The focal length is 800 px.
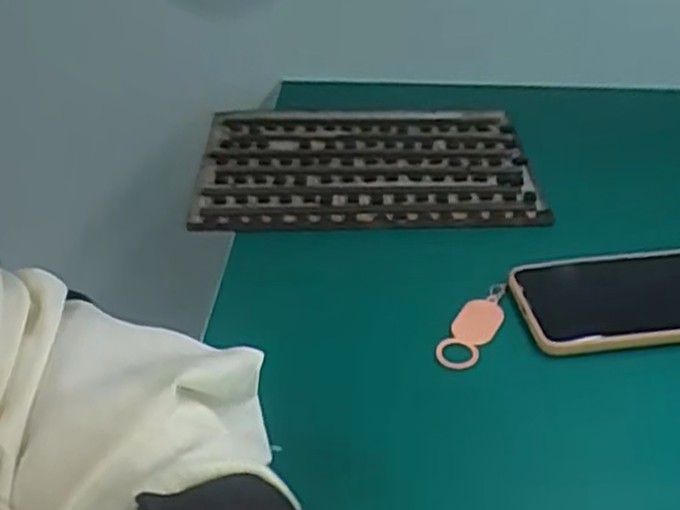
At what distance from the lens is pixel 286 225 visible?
1.786ft

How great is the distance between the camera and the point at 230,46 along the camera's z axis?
2.459ft

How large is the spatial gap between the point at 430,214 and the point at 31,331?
322 mm

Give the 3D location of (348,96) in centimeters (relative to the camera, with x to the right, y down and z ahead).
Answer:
(0.8, -15.1, 77.8)

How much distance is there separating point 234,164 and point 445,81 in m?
0.220

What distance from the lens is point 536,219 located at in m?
0.541

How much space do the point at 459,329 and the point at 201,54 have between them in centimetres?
48.1

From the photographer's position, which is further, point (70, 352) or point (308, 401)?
point (308, 401)

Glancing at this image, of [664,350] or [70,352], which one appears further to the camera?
[664,350]

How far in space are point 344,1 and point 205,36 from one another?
29.9 cm

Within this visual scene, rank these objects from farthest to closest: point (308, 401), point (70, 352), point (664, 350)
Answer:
point (308, 401) > point (664, 350) > point (70, 352)

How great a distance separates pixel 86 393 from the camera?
0.254 m

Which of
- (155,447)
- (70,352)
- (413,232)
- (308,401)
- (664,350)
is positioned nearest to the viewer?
(155,447)

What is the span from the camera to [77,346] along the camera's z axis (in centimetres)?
28.3

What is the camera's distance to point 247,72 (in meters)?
0.794

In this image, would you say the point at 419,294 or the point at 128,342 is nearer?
the point at 128,342

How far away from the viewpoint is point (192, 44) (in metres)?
0.808

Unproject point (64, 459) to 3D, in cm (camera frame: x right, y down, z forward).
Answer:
(-8.4, 6.3, 24.7)

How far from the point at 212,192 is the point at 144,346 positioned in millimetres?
302

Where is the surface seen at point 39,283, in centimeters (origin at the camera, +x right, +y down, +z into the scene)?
(-11.1, 1.1, 30.2)

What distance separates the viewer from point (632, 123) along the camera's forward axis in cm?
64.5

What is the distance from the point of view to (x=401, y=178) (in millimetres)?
595
